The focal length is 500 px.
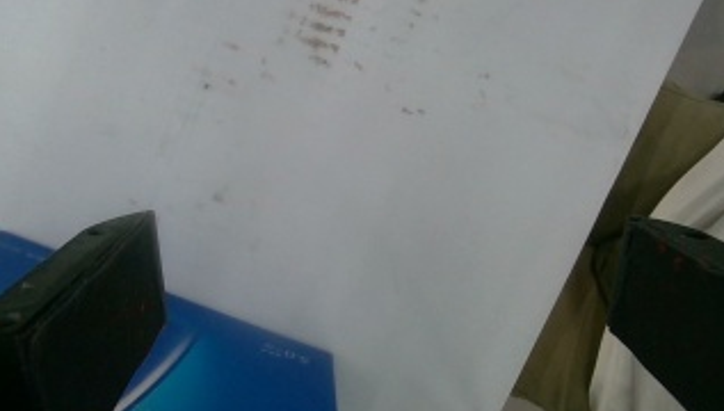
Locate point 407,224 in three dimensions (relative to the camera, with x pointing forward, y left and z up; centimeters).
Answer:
(35.8, -3.2, -1.4)

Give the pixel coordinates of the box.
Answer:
(229, 380)

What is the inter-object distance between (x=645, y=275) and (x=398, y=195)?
26.9cm

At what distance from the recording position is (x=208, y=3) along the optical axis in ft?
1.054

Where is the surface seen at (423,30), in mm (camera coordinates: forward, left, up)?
(342, -42, 120)

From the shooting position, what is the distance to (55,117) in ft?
1.038

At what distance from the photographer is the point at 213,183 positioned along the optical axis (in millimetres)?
333

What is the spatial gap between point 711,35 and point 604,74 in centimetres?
95.6

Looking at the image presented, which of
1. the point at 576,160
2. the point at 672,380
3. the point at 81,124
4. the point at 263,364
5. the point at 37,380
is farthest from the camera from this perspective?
the point at 576,160

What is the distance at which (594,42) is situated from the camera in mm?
358

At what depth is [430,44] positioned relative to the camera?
34.4 centimetres

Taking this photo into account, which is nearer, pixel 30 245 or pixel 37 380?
pixel 37 380

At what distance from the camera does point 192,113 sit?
32.7 centimetres

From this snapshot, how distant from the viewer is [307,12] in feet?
1.083

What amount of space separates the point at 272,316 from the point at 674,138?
39.0cm

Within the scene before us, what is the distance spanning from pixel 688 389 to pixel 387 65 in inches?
11.48

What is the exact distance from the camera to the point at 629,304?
3.66 inches

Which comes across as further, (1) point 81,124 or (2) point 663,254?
(1) point 81,124

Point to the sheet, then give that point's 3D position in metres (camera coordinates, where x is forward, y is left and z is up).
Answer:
(195, 97), at (0.326, 0.112, 0.073)
